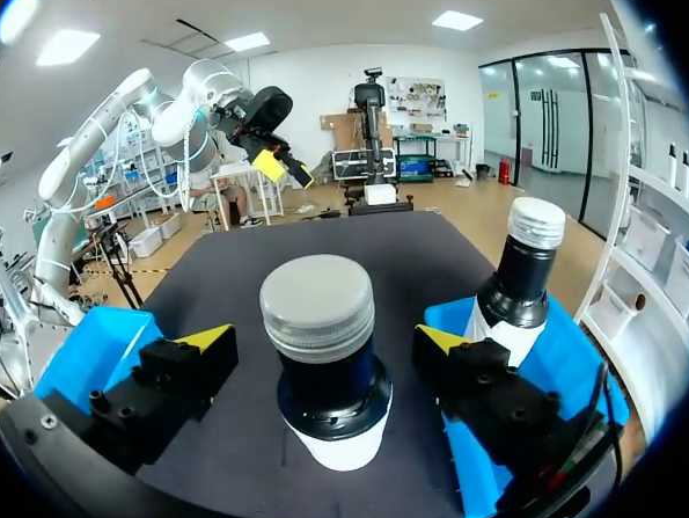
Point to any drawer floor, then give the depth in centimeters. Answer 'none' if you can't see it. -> none
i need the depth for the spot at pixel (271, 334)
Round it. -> 8cm
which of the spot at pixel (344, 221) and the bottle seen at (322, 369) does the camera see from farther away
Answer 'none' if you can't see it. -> the spot at pixel (344, 221)
